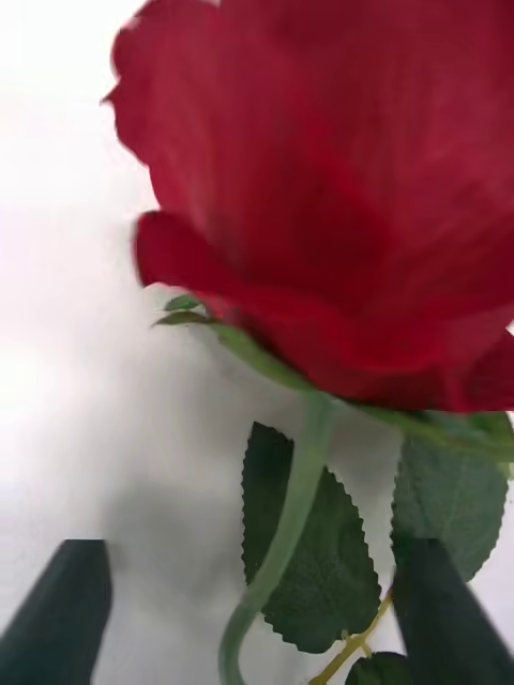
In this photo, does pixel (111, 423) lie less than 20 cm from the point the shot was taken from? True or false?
True

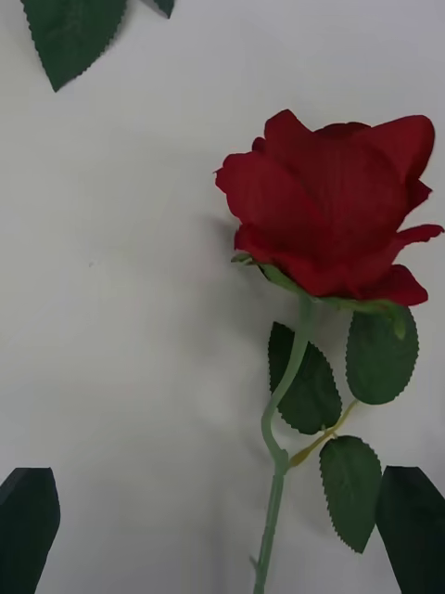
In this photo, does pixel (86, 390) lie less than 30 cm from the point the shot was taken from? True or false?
True

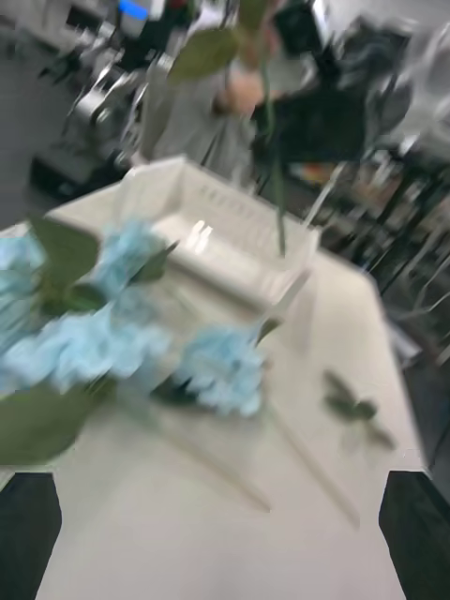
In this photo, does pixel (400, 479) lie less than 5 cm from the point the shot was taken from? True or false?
False

